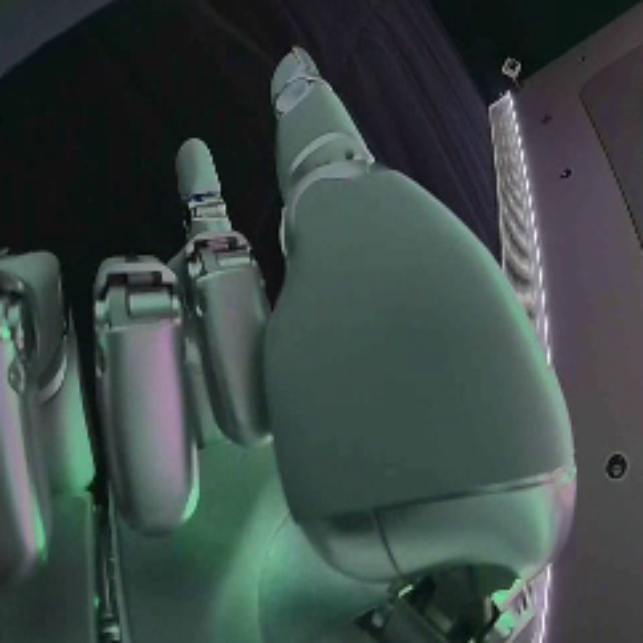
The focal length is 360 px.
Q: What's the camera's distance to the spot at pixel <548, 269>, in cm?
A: 152
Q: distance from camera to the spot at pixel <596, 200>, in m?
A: 1.44
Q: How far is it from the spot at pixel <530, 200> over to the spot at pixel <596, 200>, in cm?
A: 39
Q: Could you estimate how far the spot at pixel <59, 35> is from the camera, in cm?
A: 22
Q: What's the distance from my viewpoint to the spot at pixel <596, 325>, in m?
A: 1.25
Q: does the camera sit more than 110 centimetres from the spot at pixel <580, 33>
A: Yes.
